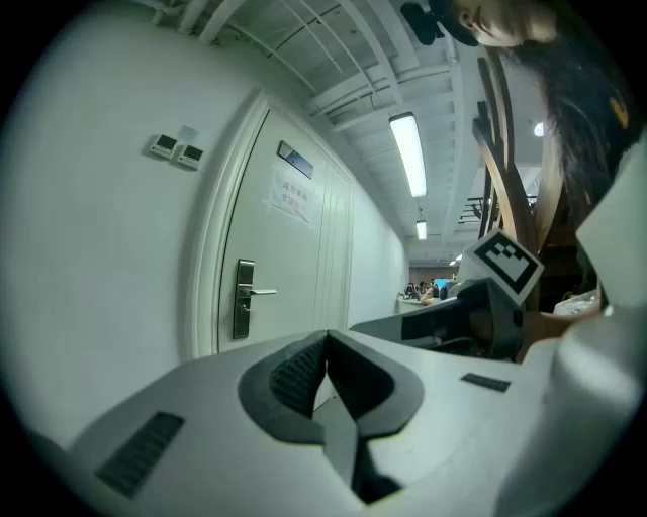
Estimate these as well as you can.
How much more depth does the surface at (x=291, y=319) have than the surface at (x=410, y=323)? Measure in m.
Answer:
Around 0.660 metres
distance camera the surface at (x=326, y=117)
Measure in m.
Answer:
Around 1.090 metres
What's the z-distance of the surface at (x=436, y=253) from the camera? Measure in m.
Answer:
Around 3.571 metres
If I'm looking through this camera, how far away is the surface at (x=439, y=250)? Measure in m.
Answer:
Around 3.503 metres
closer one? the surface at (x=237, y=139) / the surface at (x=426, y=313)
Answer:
The surface at (x=426, y=313)
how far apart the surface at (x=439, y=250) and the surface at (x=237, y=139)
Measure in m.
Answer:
Around 4.572 metres
